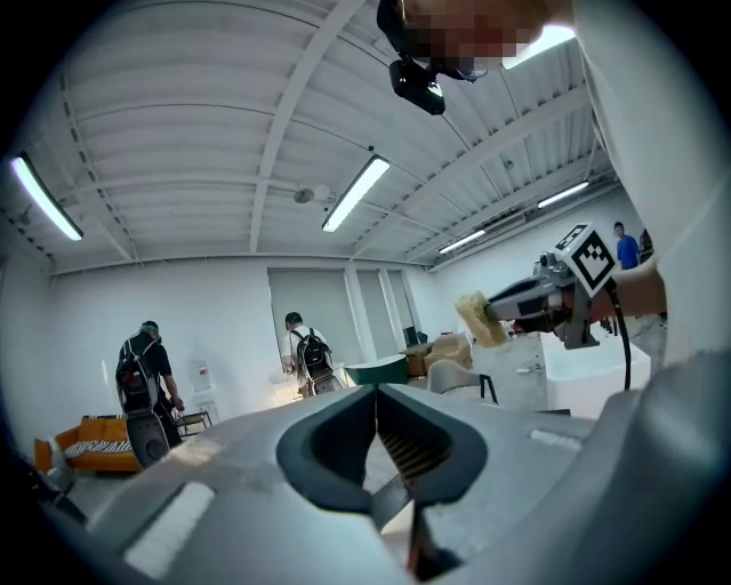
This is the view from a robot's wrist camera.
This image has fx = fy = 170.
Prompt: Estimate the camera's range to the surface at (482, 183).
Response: 2.037 m

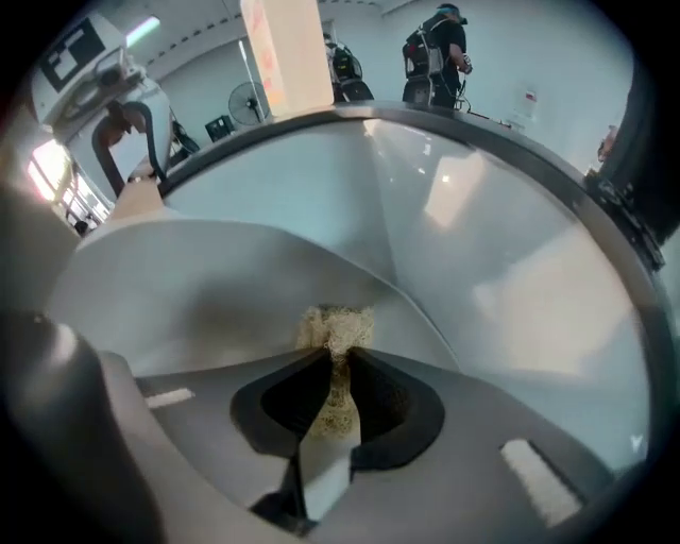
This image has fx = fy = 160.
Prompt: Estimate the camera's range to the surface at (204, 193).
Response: 0.116 m

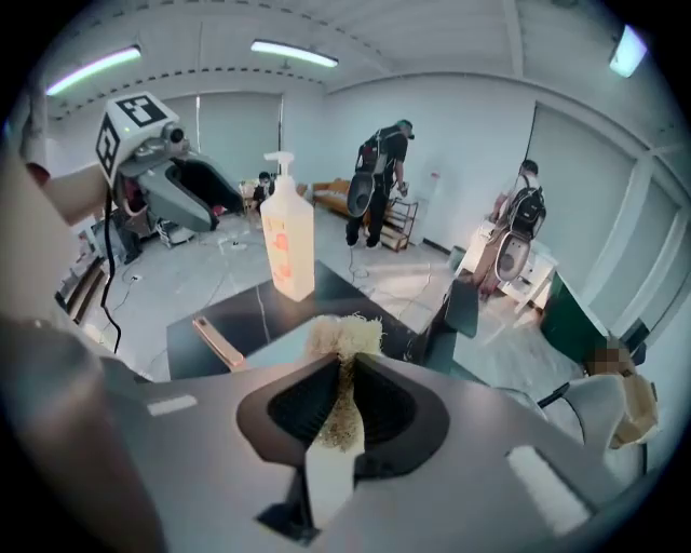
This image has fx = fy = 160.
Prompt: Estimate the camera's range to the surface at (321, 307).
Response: 0.388 m

